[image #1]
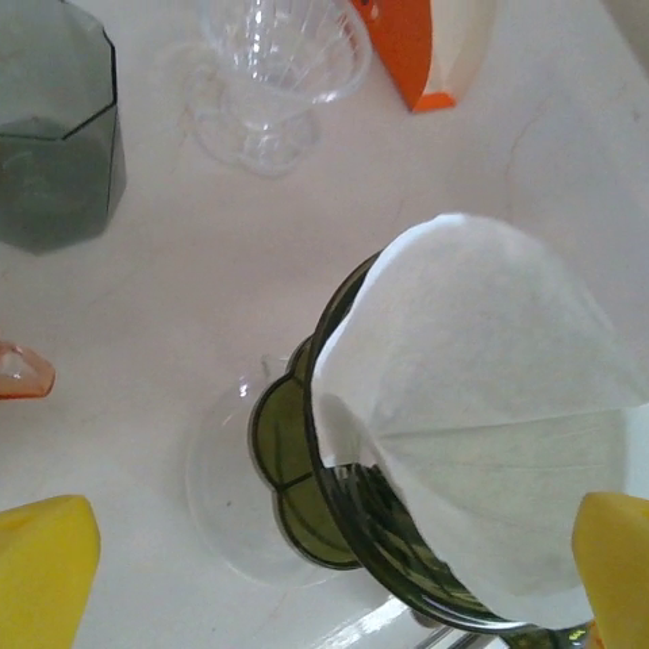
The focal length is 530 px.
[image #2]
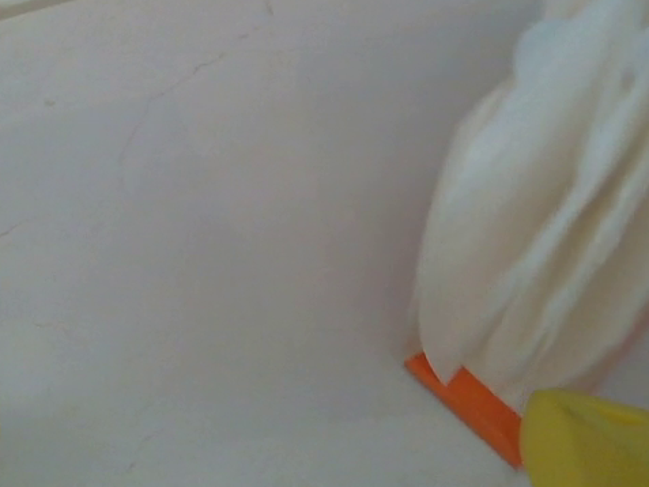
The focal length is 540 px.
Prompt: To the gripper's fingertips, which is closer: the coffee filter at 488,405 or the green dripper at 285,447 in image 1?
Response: the coffee filter

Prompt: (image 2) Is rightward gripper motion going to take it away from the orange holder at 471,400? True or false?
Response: false

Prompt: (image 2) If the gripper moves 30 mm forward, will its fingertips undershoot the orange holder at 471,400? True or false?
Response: true

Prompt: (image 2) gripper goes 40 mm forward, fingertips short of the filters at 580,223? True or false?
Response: true

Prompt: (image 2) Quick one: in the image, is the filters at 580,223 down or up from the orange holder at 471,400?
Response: up

